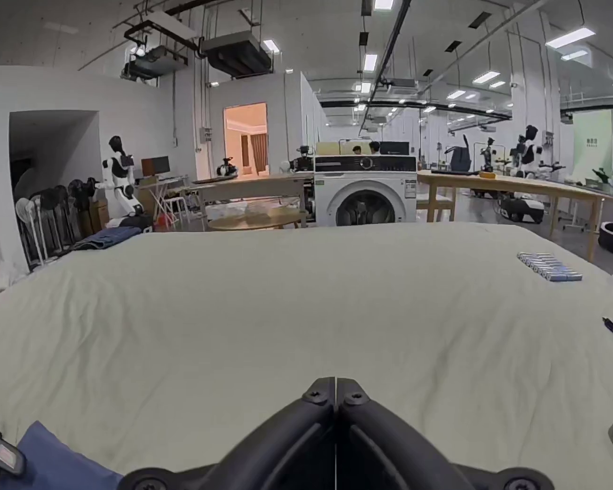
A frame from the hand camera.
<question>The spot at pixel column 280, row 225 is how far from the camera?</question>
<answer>Approximately 1797 mm</answer>
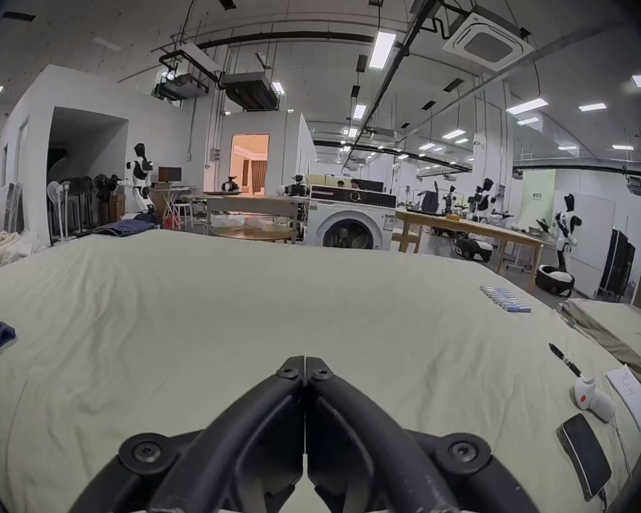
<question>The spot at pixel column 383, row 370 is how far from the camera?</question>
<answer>Approximately 319 mm</answer>
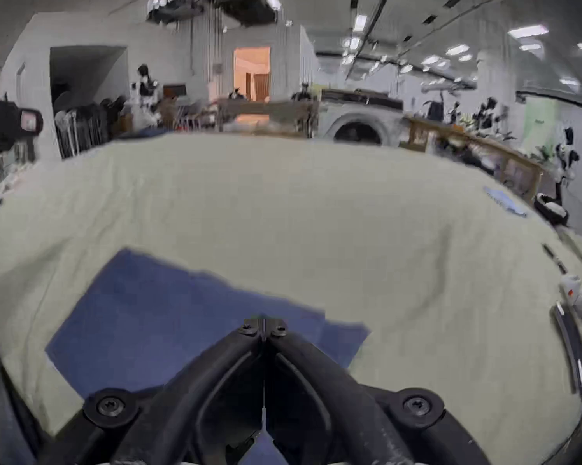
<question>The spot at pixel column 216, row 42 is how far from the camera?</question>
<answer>Approximately 4507 mm</answer>
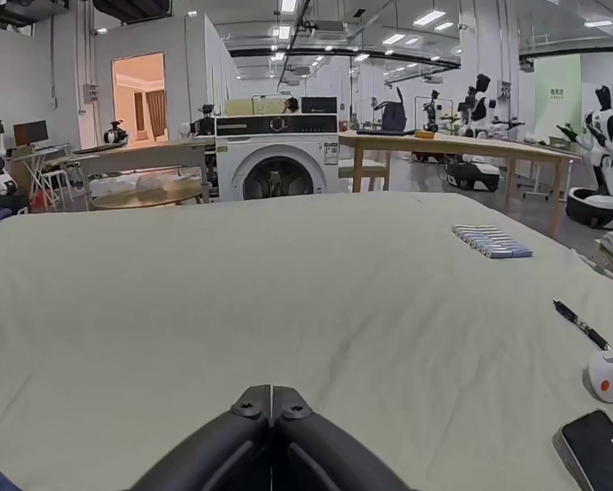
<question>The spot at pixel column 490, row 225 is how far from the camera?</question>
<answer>Approximately 805 mm</answer>
